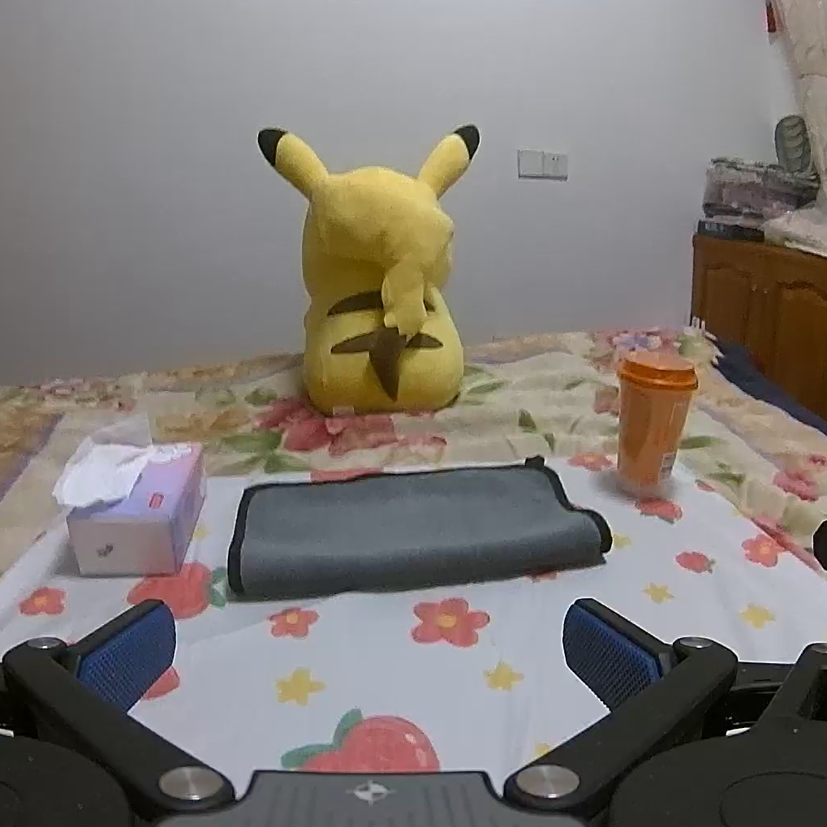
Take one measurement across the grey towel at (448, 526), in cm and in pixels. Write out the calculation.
Physical span ≈ 30.2 cm
Opposite edges: (229, 547), (596, 512)
Span in the image = sqrt((596 - 229)^2 + (547 - 512)^2) = 369 px
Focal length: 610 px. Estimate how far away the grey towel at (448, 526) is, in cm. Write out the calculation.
Depth = focal length * physical span / span in the image = 610 * 30.2 / 369 = 49.9 cm
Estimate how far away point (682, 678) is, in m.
0.082
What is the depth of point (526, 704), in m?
0.334
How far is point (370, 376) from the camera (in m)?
0.821
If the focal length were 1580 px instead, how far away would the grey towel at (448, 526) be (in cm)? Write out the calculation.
Depth = focal length * physical span / span in the image = 1580 * 30.2 / 369 = 129.3 cm
